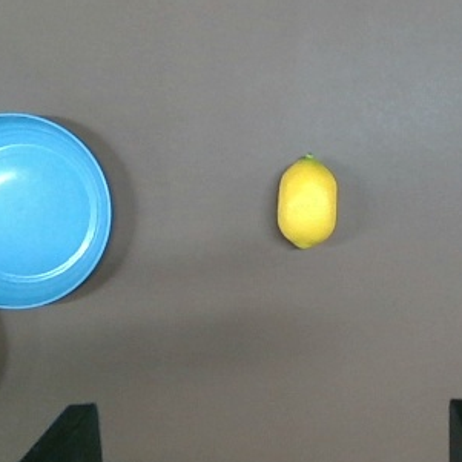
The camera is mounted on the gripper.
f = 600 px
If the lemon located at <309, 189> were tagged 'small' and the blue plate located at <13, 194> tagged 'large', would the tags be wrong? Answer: No.
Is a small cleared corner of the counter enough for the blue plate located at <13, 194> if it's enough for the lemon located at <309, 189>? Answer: No.
